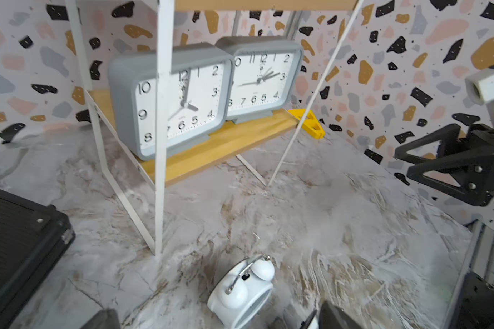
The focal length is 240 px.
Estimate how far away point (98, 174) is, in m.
0.461
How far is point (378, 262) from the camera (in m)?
0.470
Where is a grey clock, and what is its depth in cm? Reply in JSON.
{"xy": [268, 57], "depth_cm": 34.0}
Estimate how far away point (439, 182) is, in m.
0.312
